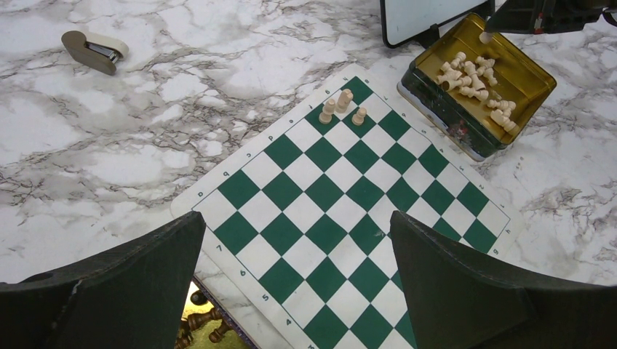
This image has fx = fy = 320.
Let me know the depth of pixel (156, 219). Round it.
~35 centimeters

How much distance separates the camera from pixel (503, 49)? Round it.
~49 centimeters

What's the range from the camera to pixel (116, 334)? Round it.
~8 centimeters

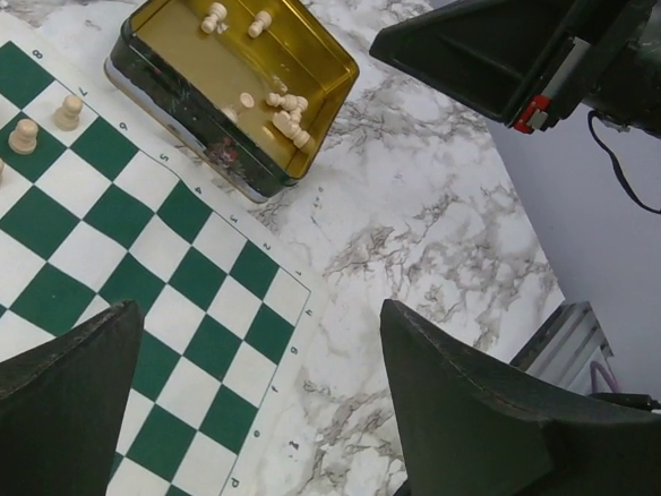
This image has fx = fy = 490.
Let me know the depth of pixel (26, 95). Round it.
~31 centimeters

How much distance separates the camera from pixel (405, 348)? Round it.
~12 centimeters

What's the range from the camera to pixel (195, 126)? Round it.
~37 centimeters

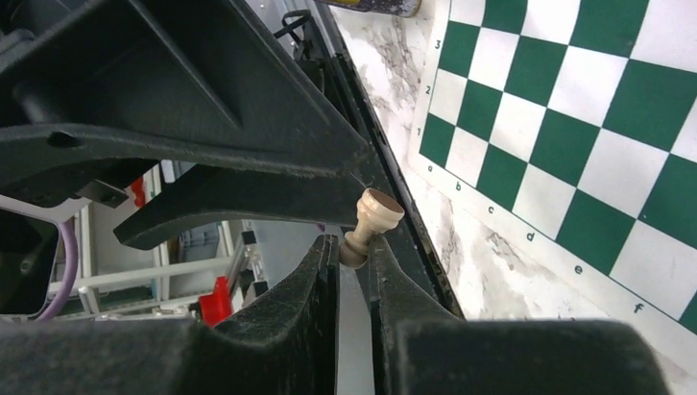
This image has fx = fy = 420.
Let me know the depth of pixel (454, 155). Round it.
~33 centimeters

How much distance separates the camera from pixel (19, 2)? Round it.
~16 centimeters

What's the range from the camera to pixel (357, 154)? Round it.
~11 centimeters

